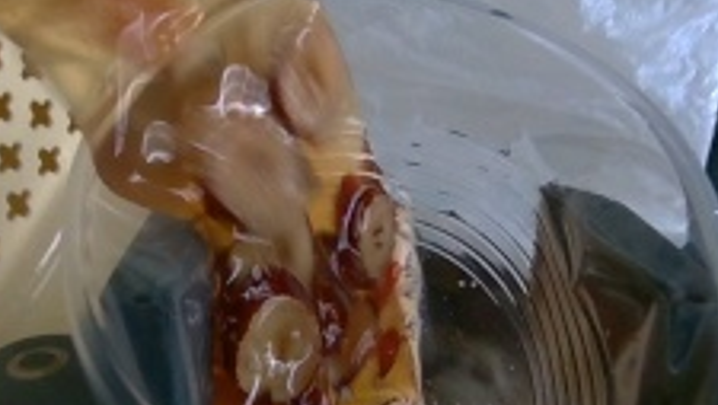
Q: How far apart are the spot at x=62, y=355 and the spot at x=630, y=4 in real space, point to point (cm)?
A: ~16.7 cm
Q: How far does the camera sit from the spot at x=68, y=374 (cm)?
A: I'd say 6.9 cm.
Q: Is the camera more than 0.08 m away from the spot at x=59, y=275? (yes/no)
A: Yes.
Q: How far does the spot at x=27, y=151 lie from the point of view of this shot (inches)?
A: Estimated at 5.9 in.
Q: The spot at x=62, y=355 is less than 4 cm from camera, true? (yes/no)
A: No.
